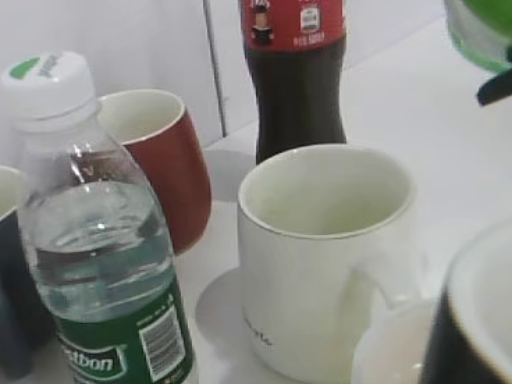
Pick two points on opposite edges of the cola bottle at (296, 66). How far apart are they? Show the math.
Actual size ≈ 5.5 cm
Endpoints: (247, 68), (342, 65)
Size in the image = sqrt((342 - 247)^2 + (68 - 65)^2) = 95 px
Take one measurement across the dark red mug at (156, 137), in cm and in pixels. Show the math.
Actual size ≈ 10.1 cm
Endpoints: (130, 90), (206, 225)
Size in the image = sqrt((206 - 130)^2 + (225 - 90)^2) = 155 px
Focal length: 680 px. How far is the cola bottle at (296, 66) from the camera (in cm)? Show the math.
Depth = focal length * actual size / size in the image = 680 * 5.5 / 95 = 39.4 cm
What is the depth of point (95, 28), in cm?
45.4
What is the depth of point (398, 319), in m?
0.25
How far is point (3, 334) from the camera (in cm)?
32.2
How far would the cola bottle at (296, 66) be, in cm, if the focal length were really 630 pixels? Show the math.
Depth = focal length * actual size / size in the image = 630 * 5.5 / 95 = 36.5 cm
